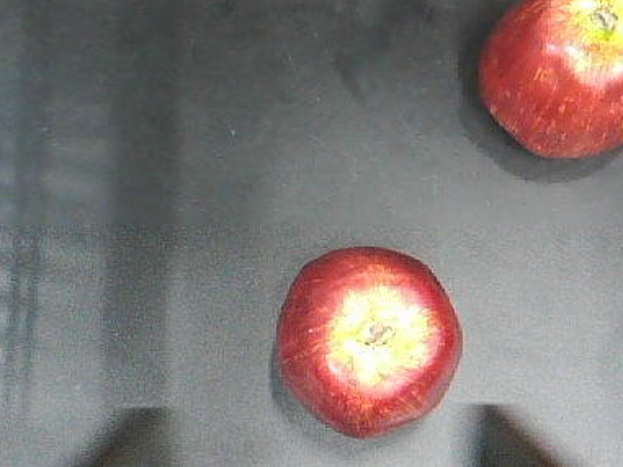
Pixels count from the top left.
Would the red apple at (x=370, y=337) go between two walls 5 centimeters apart? (Y/N)
=> N
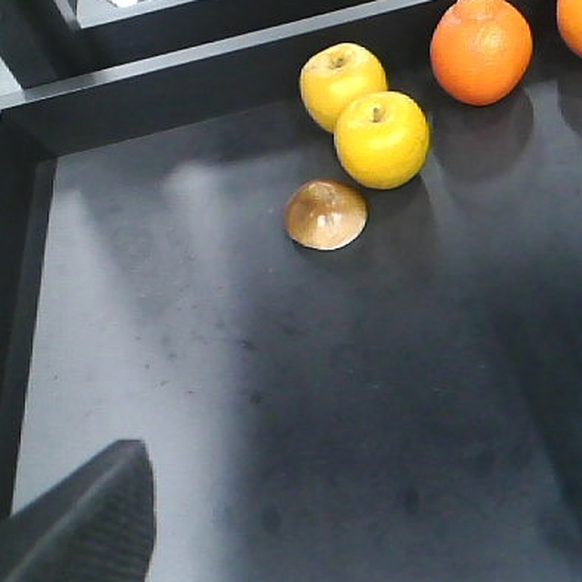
Would the orange at (x=482, y=39) go between two walls 4.3 centimeters apart? (Y/N)
=> N
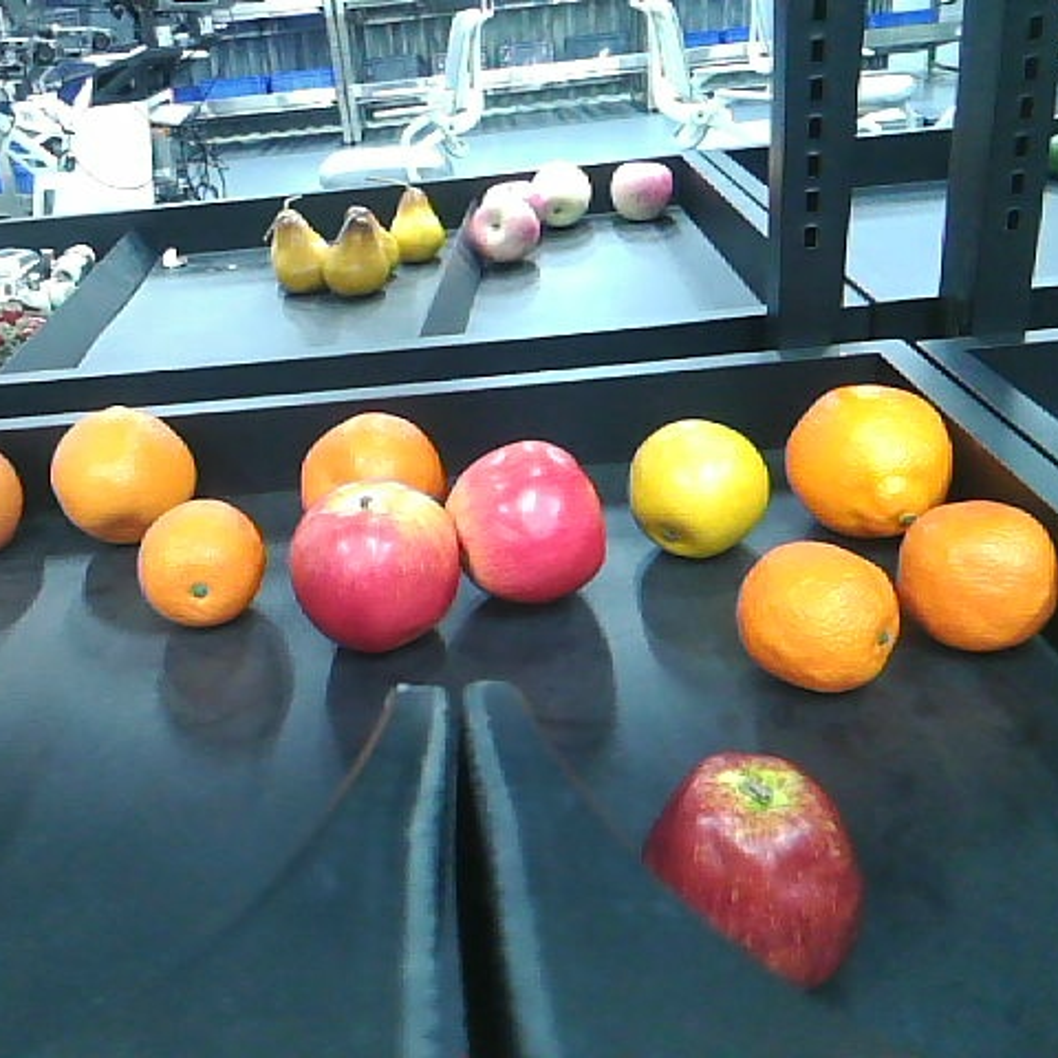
Would the lemon at (x=699, y=479) go between two walls 14 centimeters apart? (Y/N)
=> Y
